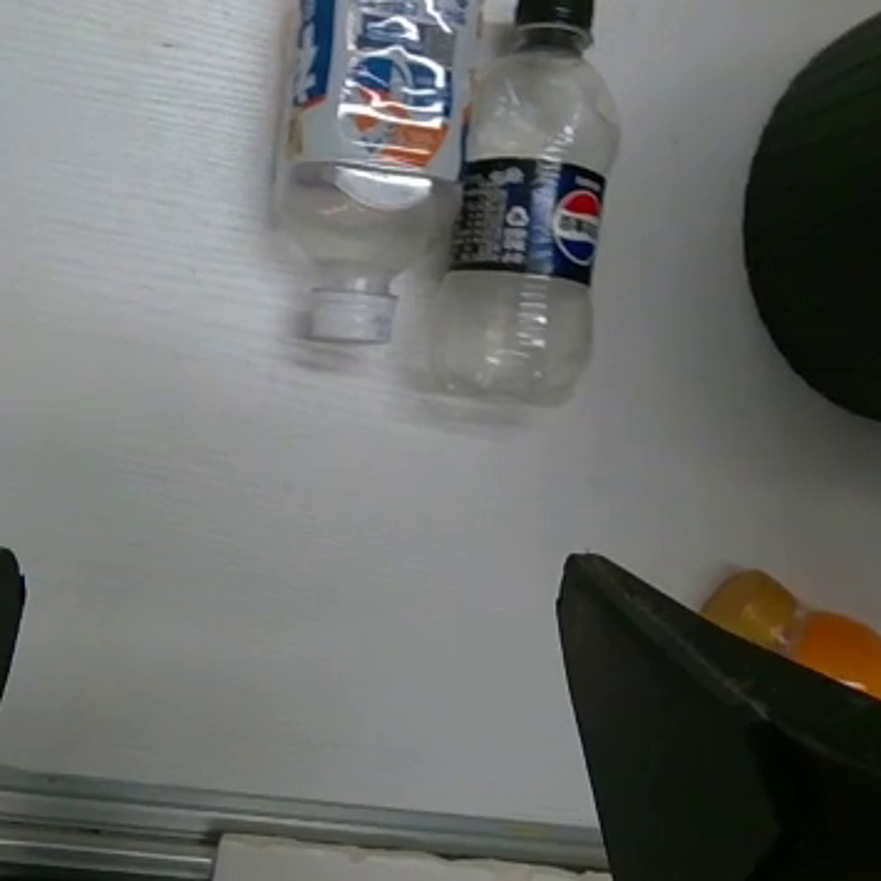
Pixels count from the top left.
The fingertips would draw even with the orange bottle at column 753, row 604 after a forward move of 13.2 cm.
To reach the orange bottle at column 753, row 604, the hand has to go right.
